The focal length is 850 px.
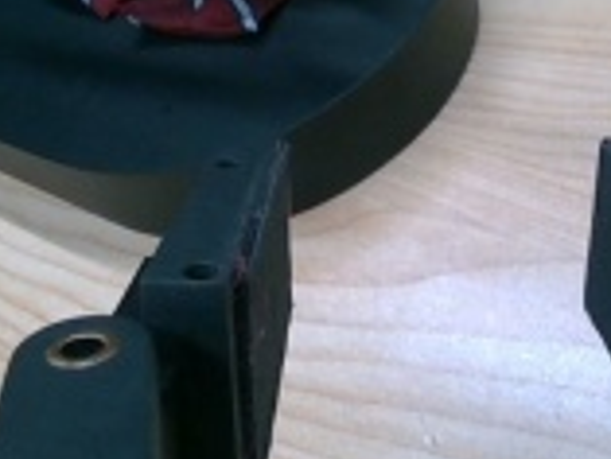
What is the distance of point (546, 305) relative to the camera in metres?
0.194

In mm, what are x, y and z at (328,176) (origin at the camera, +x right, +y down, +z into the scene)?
(7, -15, 231)

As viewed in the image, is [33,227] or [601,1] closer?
[601,1]

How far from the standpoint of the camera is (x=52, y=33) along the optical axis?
1.140 feet

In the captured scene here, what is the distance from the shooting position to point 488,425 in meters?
0.182

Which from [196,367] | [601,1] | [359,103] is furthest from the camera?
[601,1]

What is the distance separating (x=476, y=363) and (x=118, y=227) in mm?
124

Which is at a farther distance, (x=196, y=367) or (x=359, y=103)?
(x=359, y=103)

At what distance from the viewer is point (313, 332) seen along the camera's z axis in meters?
0.213

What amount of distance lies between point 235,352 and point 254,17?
0.231m

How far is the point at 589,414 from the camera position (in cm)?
17.5

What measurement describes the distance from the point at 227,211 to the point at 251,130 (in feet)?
0.595

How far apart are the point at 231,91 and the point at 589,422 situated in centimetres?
16.1

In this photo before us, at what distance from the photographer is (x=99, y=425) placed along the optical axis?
2.52 inches

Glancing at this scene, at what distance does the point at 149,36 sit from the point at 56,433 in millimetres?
272

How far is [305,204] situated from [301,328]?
0.124 feet

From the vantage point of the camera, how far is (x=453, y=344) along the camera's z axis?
197mm

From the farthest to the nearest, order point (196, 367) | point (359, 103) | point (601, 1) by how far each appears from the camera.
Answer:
1. point (601, 1)
2. point (359, 103)
3. point (196, 367)

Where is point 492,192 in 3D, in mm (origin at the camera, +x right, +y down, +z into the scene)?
(49, -10, 218)

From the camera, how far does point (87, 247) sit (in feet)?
0.868

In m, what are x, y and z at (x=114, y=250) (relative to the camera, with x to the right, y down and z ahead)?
(-0.056, 0.006, 0.259)

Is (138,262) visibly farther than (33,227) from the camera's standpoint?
No

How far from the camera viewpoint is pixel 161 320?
0.076 meters
